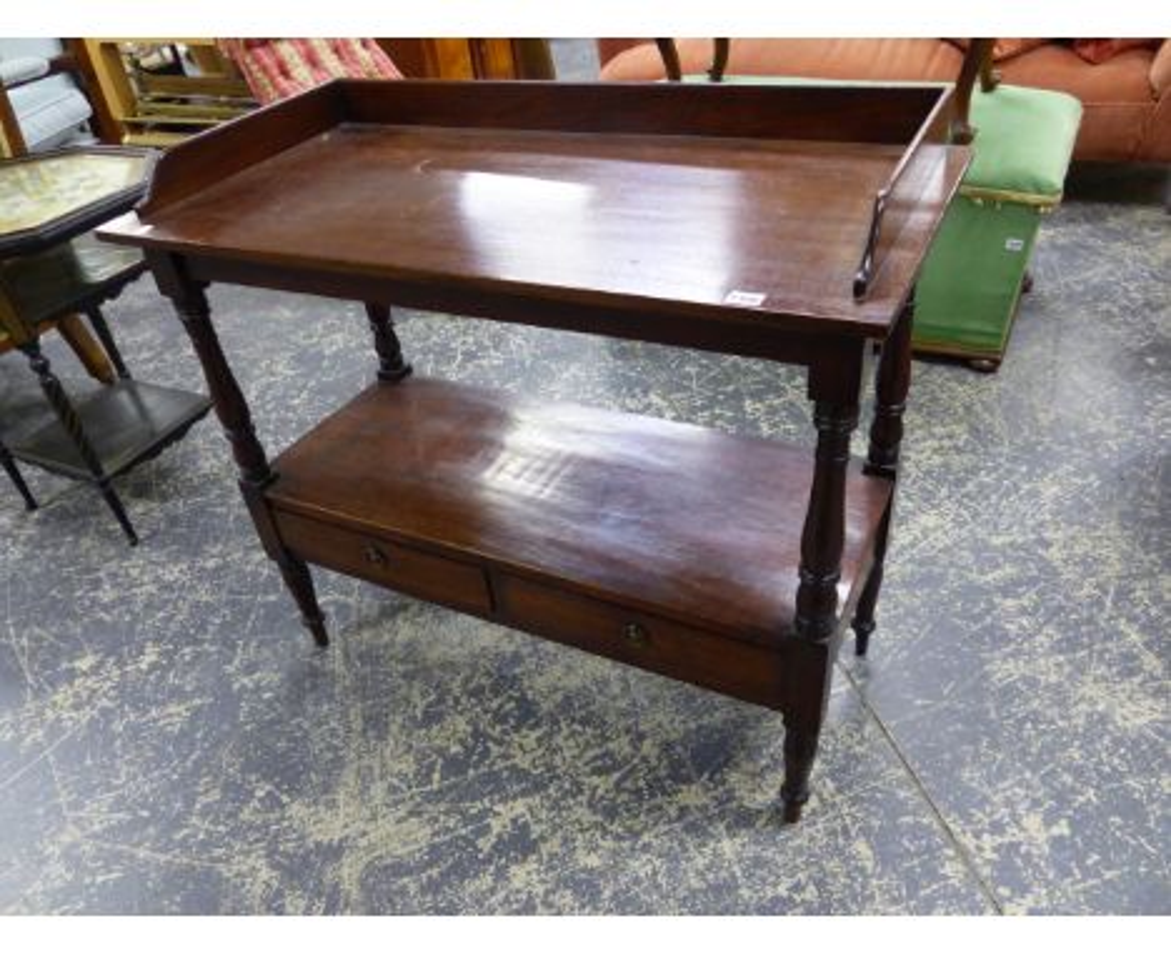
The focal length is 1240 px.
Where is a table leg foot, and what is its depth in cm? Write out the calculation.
Position in the image: (796, 767)
Endpoints: (791, 822), (801, 722)
Size in the image = sqrt((801 - 791)^2 + (822 - 722)^2) = 100 px
Real size ≈ 13.1 cm
Distance from the camera = focal length * real size / size in the image = 1240 * 13.1 / 100 = 162.4 cm
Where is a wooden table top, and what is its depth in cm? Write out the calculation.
Position in the image: (569, 213)
Endpoints: (126, 221), (937, 221)
Size in the image = 937 - 126 = 811 px
Real size ≈ 96.6 cm
Distance from the camera = focal length * real size / size in the image = 1240 * 96.6 / 811 = 147.7 cm
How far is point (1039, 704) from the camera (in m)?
1.814
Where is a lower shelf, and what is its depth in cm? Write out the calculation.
Position in the image: (564, 514)
Endpoints: (278, 474), (869, 554)
Size in the image = sqrt((869 - 278)^2 + (554 - 474)^2) = 596 px
Real size ≈ 82.6 cm
Distance from the camera = focal length * real size / size in the image = 1240 * 82.6 / 596 = 171.9 cm
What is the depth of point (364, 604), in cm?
212.8
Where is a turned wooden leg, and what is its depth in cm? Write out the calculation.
Position in the image: (816, 599)
Endpoints: (791, 819), (856, 384)
Size in the image = sqrt((856 - 791)^2 + (819 - 384)^2) = 440 px
Real size ≈ 51.0 cm
Distance from the camera = focal length * real size / size in the image = 1240 * 51.0 / 440 = 143.7 cm
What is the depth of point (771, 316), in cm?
122.7
